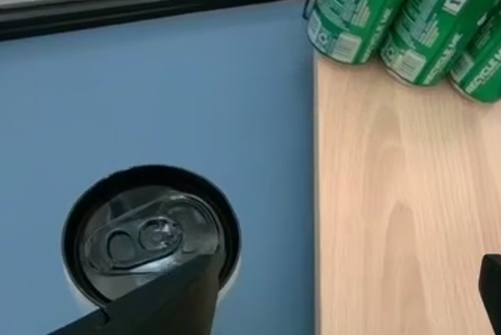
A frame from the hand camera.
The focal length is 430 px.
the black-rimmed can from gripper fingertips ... 0.07 meters.
